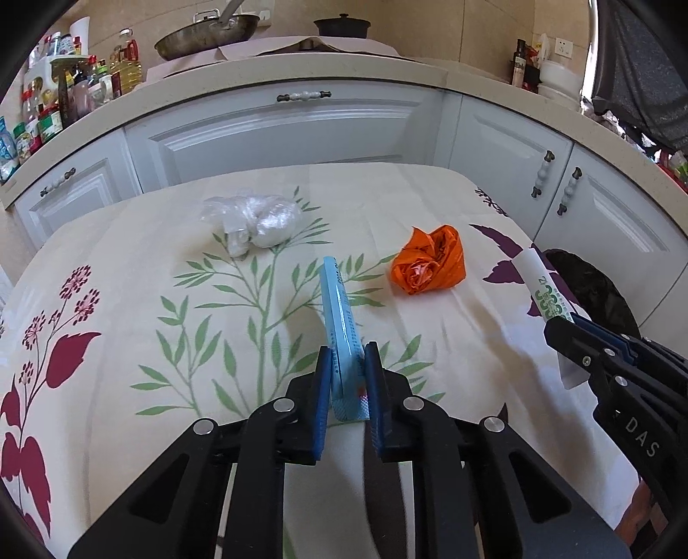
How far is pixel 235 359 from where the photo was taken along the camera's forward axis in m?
0.138

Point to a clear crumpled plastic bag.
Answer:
(254,224)

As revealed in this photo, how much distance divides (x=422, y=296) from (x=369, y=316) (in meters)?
0.042

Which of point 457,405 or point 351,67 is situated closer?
point 457,405

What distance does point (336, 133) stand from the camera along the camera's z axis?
55.3cm

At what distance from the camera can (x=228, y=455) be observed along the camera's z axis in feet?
0.199

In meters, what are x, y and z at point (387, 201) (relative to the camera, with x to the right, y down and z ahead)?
(0.042, -0.092, 0.264)

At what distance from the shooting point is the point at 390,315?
0.164 m

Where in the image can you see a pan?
(206, 37)

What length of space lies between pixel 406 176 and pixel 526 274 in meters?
0.223

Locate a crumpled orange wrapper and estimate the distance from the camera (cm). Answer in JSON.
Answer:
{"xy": [427, 260], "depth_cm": 16.0}

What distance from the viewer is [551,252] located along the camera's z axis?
0.346 meters

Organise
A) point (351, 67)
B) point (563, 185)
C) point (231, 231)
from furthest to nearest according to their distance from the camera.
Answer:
point (351, 67)
point (563, 185)
point (231, 231)

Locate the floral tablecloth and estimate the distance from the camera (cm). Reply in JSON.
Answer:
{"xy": [128, 266], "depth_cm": 18.7}

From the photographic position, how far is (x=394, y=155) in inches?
26.37

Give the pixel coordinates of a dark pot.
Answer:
(342, 25)

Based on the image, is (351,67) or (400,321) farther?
(351,67)

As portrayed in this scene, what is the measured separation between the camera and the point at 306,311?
0.537 feet

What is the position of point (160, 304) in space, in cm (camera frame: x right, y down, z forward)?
(-13.9, 1.2, 16.0)

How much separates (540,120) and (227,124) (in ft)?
2.157

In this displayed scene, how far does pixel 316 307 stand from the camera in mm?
166

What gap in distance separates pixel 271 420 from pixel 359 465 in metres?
0.063

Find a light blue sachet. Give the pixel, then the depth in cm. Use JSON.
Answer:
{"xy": [339, 318], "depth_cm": 13.6}
